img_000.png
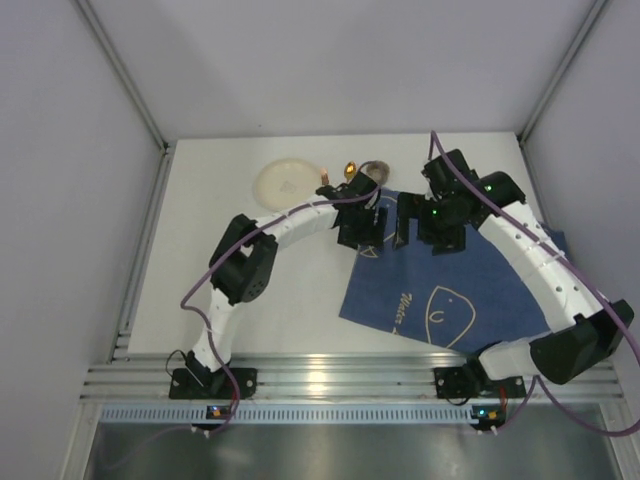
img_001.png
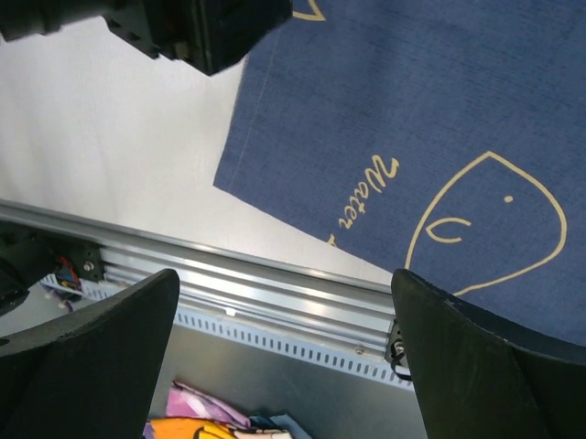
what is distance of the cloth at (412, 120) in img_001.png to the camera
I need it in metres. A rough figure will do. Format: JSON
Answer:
{"value_m": 0.30}
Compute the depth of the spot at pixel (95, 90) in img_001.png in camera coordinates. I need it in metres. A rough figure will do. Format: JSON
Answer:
{"value_m": 0.37}
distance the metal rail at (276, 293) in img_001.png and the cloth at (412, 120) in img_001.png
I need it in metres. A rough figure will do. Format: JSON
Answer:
{"value_m": 0.26}
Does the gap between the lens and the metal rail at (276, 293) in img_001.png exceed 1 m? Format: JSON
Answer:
{"value": false}
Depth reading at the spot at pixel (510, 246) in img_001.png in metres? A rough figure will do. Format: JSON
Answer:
{"value_m": 0.33}
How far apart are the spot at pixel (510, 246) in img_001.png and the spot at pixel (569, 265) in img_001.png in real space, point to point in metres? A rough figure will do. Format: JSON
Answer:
{"value_m": 0.05}
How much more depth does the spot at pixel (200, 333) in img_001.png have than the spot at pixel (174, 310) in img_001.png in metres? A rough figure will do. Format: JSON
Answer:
{"value_m": 0.38}
